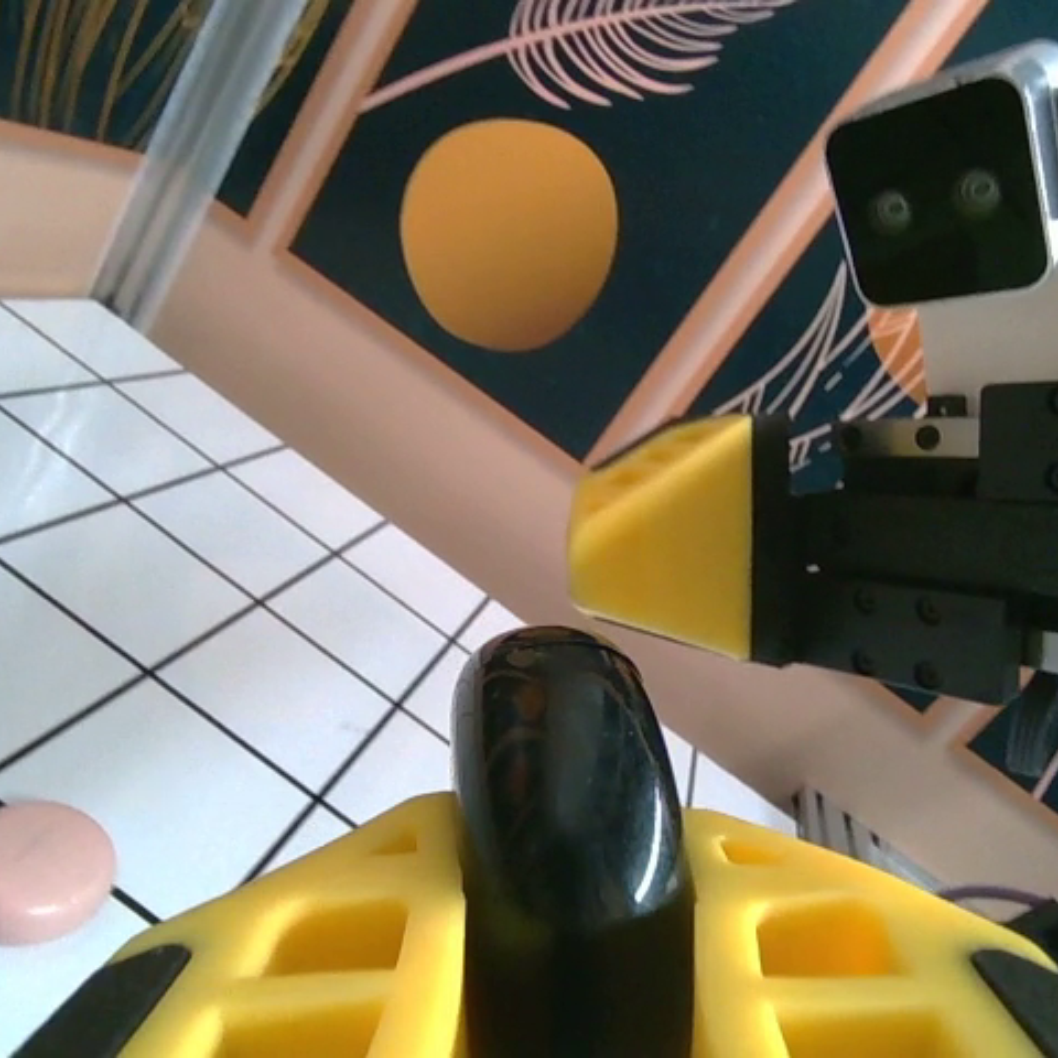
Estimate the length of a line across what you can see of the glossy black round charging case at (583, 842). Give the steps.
Actual size ≈ 1.9 cm
Endpoints: (461, 848), (683, 838)
Size in pixels = √((683 - 461)² + (848 - 838)²) = 222 px
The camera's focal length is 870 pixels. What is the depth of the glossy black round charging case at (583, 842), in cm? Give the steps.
Distance = focal length · actual size / size in pixels = 870 · 1.9 / 222 = 7.4 cm
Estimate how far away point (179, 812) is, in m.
0.359
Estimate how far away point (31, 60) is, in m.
0.549
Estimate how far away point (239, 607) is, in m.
0.491
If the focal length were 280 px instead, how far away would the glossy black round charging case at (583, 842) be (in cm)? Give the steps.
Distance = focal length · actual size / size in pixels = 280 · 1.9 / 222 = 2.4 cm
